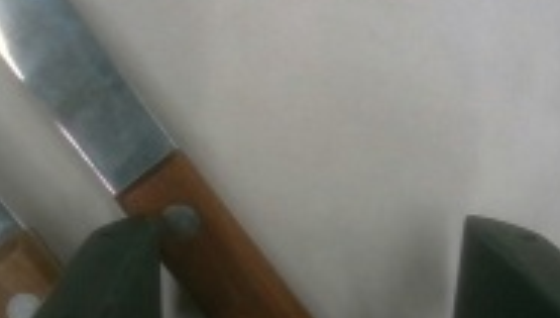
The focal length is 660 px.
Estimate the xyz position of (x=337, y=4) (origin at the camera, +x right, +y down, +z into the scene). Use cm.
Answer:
(1.0, -2.6, 11.5)

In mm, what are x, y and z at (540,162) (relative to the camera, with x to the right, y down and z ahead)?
(45, 1, 117)

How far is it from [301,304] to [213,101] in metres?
0.037

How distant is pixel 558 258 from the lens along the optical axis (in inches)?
3.15

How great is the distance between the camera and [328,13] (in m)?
0.115

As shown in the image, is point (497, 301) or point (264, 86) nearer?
point (497, 301)

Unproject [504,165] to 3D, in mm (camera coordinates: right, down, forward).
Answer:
(39, 1, 116)

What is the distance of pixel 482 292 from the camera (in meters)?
0.086

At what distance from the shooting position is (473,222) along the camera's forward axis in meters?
0.091

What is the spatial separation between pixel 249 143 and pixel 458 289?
1.68 inches

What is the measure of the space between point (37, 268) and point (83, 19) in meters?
0.042

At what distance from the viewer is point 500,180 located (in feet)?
0.382

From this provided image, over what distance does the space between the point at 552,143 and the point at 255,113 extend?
0.170 feet

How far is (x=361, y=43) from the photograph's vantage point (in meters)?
0.115

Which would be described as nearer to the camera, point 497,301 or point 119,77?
point 497,301

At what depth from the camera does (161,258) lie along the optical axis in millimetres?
105

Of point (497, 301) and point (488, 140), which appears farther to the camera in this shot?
point (488, 140)

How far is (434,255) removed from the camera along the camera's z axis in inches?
4.56

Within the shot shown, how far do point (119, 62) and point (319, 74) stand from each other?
0.034 m

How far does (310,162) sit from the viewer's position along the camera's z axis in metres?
0.114

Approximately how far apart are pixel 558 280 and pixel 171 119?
6.6 centimetres
